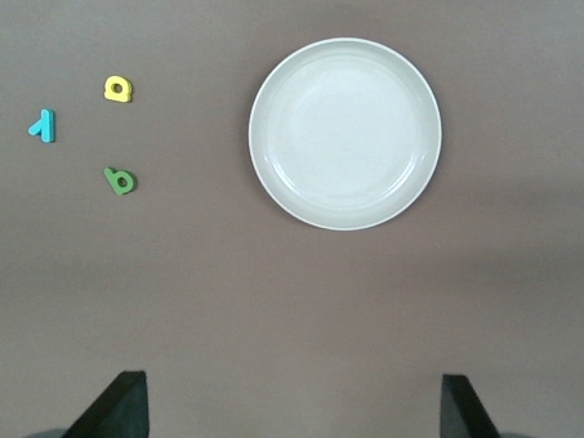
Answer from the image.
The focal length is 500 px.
So how far is the beige plate at (343, 133) from the spot at pixel (487, 66)? 166 mm.
Is distance camera to the spot at pixel (449, 107) smaller than 1100 mm? Yes or no? Yes.
what is distance of the spot at pixel (76, 179) to the camera 567 mm.
What's the depth of the beige plate at (343, 133) in this frame? 527 mm.
How far does the spot at pixel (487, 66) lie from the point of view of this shot? 500 mm.
What's the camera depth reading for the spot at pixel (59, 166)? 564 mm.
Say which is more distant from the camera: the spot at pixel (161, 43) or the spot at pixel (184, 317). The spot at pixel (184, 317).
In three-dimensional space, how far apart are the spot at pixel (449, 107) and the spot at pixel (161, 43)? 307 mm.
